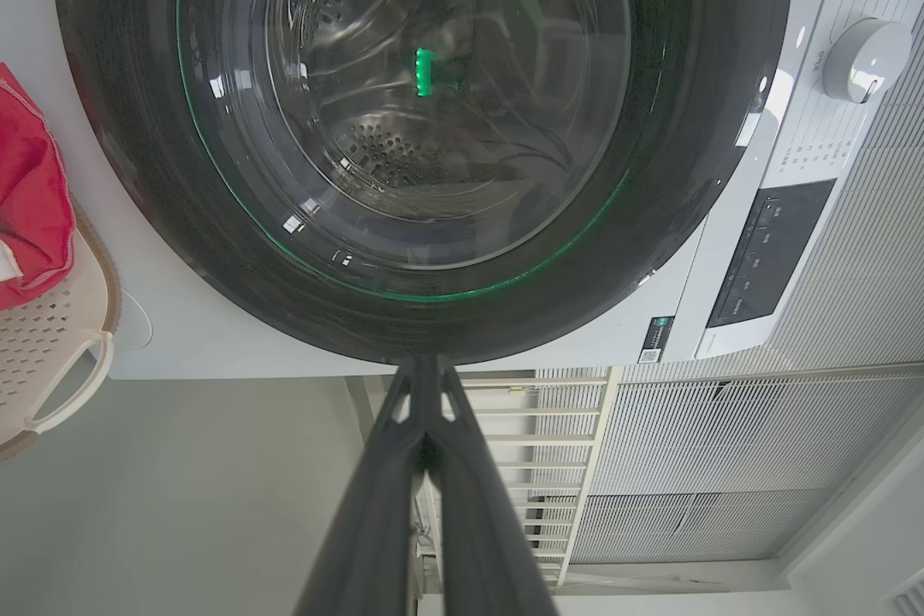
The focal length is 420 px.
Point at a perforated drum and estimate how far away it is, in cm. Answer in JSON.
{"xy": [390, 154], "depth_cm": 36.7}
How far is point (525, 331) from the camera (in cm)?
37.9
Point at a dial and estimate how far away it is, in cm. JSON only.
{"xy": [869, 46], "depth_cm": 27.0}
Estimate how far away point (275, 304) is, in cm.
37.3
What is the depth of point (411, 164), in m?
0.369
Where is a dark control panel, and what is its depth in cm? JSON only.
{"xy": [772, 252], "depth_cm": 38.4}
